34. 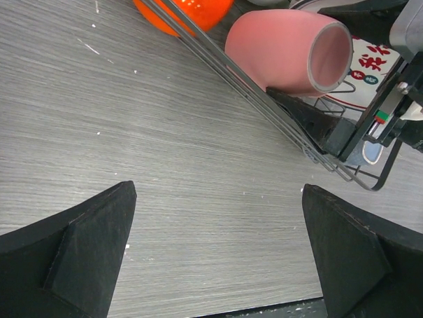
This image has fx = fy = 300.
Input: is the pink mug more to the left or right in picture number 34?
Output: right
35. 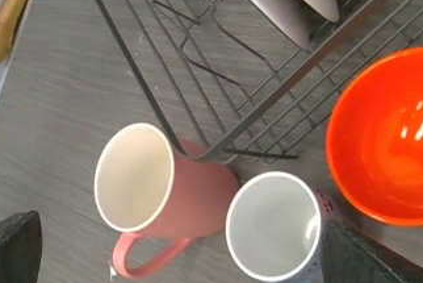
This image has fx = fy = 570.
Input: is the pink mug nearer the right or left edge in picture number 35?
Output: left
